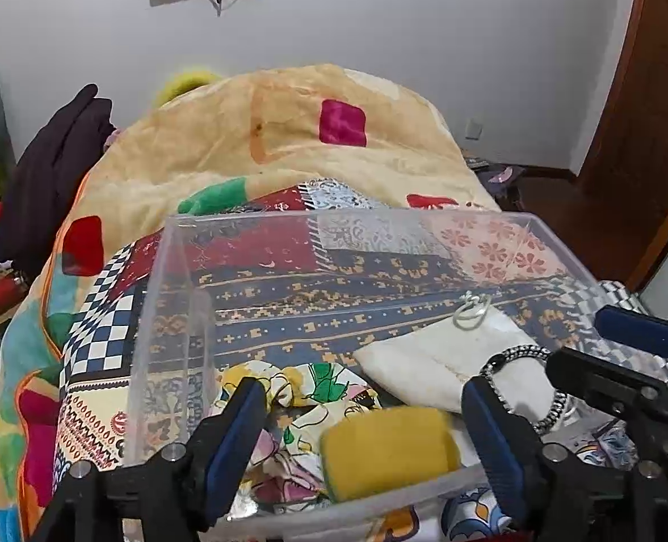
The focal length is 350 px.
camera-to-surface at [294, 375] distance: 178mm
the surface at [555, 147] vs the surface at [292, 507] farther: the surface at [555, 147]
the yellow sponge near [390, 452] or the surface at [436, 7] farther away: the surface at [436, 7]
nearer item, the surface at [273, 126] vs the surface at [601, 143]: the surface at [273, 126]
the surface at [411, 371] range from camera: 175mm
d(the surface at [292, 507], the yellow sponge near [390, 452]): 54mm
